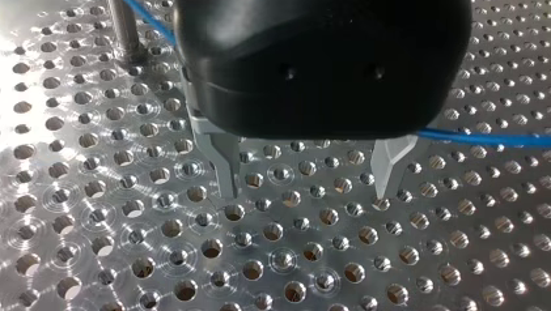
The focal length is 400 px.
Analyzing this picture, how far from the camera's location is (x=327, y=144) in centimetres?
21.4

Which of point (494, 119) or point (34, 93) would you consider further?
point (494, 119)

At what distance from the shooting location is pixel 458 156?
0.729 feet

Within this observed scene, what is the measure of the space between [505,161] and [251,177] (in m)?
0.144

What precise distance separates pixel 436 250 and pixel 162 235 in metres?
0.126

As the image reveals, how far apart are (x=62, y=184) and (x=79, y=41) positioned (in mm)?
97

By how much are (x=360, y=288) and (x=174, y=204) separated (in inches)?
3.59

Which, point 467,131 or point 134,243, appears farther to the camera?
point 467,131

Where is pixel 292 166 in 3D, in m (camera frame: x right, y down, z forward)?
(0.009, 0.006, 0.203)

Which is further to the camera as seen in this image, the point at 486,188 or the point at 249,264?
the point at 486,188

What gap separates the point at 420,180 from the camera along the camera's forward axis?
0.680 ft

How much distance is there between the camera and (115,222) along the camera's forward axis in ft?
0.574

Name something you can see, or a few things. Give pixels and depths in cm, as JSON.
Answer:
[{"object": "post", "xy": [123, 32], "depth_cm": 21.4}]

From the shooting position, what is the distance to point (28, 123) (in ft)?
0.651

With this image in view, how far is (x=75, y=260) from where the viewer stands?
163mm

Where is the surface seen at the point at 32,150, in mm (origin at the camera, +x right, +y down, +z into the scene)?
(-115, -2, 190)

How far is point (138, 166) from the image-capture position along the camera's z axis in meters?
0.192

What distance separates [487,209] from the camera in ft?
0.664
